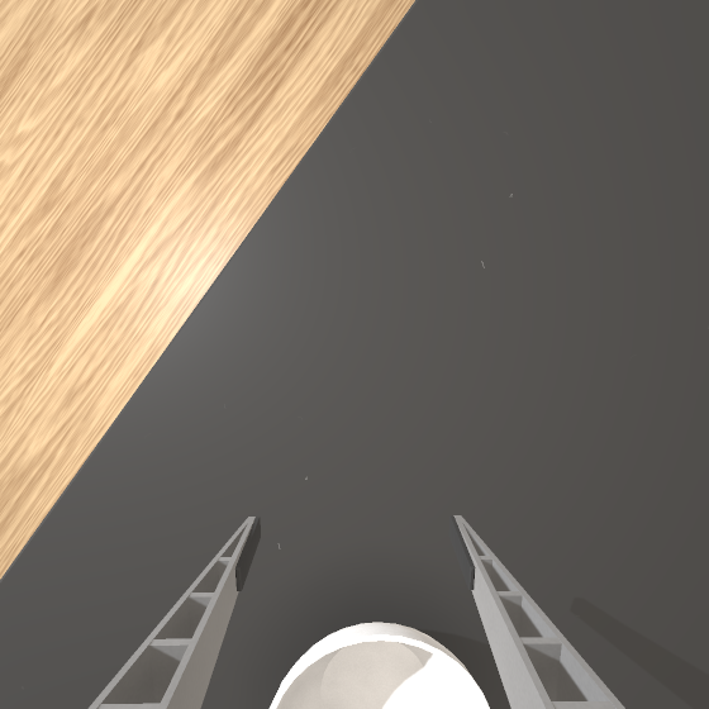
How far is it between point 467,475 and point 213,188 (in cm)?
99.1

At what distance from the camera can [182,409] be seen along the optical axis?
0.236 metres

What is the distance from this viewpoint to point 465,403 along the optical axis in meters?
0.238

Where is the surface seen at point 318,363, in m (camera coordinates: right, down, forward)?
(-0.021, 0.005, 0.236)

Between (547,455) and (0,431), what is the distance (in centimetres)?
125.5

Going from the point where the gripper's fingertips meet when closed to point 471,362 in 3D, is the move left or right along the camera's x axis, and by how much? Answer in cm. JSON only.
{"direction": "right", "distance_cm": 6.7}

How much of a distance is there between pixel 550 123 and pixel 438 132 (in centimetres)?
6.4

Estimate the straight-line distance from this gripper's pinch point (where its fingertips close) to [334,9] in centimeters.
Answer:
124.2

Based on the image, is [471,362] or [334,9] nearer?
[471,362]

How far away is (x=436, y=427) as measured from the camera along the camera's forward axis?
238 millimetres

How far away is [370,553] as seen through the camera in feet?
0.784

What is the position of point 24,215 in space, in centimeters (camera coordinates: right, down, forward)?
(-80.2, -33.7, 99.9)

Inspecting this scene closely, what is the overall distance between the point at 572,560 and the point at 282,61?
116.6 cm

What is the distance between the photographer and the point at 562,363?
23.8 cm

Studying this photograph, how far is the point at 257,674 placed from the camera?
0.787 feet

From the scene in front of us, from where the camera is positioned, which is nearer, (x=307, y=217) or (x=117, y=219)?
(x=307, y=217)

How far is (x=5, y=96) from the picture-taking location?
0.992 metres

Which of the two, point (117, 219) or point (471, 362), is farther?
point (117, 219)

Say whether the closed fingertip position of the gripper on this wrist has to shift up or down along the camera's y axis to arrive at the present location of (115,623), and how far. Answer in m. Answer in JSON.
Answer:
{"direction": "down", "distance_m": 0.098}

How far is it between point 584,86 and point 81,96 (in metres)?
1.193

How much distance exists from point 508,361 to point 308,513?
14.5 centimetres

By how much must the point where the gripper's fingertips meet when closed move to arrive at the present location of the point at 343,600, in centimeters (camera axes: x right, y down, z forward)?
(-0.6, 8.5, 10.0)

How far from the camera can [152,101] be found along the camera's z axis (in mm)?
997

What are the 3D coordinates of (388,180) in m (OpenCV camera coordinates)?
(0.019, -0.099, 0.234)

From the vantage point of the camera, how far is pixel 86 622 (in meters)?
0.238
